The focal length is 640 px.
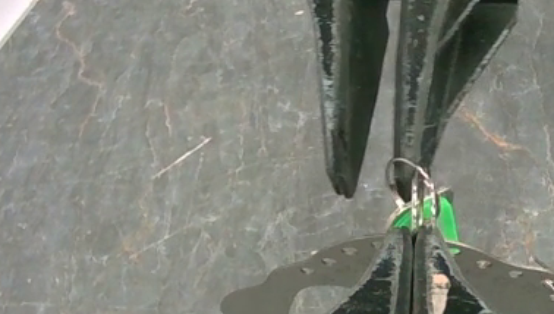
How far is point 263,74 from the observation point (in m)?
0.721

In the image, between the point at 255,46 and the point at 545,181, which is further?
the point at 255,46

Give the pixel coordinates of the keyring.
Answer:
[409, 175]

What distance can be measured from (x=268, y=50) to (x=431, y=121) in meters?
0.593

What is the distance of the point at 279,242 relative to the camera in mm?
574

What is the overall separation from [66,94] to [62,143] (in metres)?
0.077

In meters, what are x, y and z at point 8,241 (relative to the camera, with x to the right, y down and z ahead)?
(-0.247, 0.080, 0.668)

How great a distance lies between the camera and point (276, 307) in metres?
0.532

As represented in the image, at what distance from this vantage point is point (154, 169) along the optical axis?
67.5 cm

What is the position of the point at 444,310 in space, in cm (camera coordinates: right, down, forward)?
(2.5, 2.3, 9.2)

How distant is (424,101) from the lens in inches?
6.05

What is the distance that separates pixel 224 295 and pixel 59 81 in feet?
1.251

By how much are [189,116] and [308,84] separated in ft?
0.425

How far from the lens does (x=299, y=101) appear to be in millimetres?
677

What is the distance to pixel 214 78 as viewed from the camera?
0.738 metres

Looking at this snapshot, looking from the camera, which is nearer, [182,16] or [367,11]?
[367,11]

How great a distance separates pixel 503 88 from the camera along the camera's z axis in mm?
610

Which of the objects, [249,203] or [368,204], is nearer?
[368,204]
